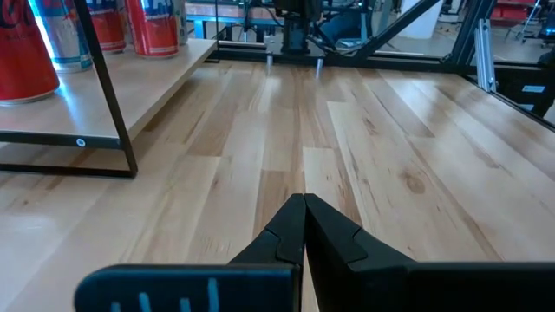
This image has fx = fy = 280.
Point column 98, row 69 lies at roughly 19.9 centimeters from the camera.
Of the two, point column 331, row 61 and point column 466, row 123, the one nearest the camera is point column 466, row 123.
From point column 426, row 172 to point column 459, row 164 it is 5.0 centimeters.
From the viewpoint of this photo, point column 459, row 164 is 31.3 centimeters away.
